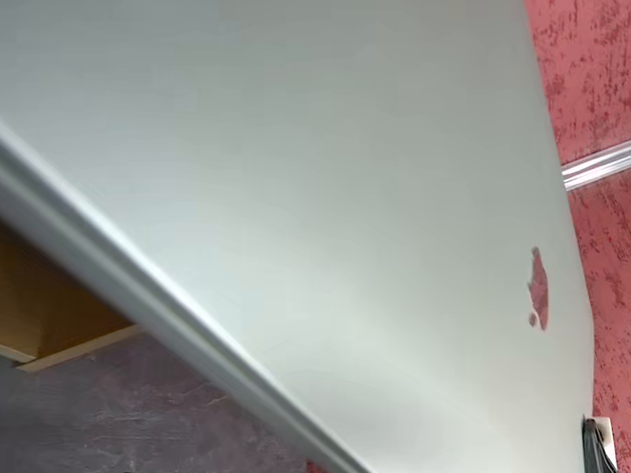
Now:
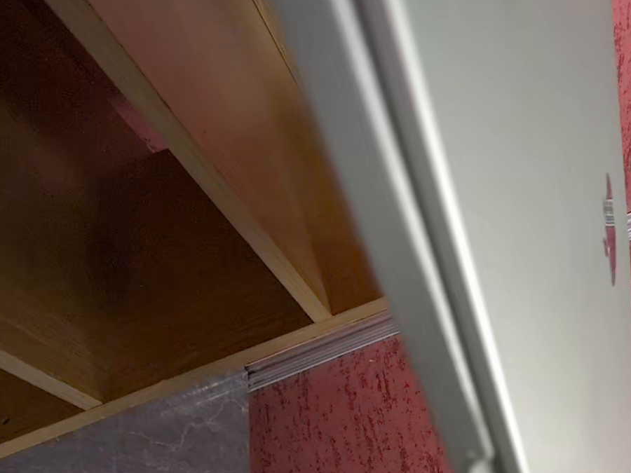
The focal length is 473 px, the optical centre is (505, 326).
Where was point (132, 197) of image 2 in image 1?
hidden
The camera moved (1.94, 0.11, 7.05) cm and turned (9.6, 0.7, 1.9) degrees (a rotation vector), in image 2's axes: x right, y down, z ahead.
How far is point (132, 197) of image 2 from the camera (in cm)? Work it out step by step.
In image 1: hidden, so can't triangulate
Depth by eye ≈ 38.9 cm
